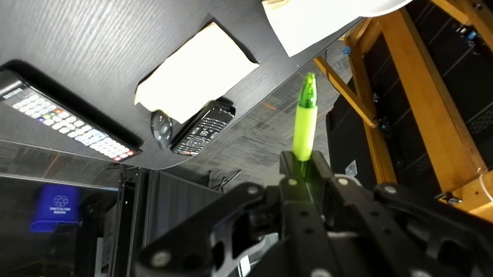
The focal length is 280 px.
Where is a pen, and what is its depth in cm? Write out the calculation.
Position in the image: (305, 132)
Edges: (301, 161), (311, 72)
Size in the image = √((311 - 301)² + (161 - 72)²) = 90 px
Actual size ≈ 4.9 cm
Distance = focal length × actual size / size in the image = 280 × 4.9 / 90 = 15.2 cm
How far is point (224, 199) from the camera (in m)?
0.114
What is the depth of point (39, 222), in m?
2.242
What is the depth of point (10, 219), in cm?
213.7
